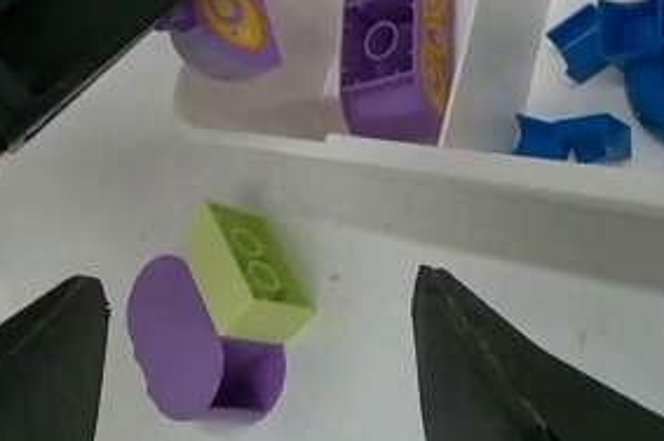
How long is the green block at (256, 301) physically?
5.5 cm
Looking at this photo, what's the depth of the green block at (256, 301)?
30.3 cm
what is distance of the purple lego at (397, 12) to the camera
30.7 cm
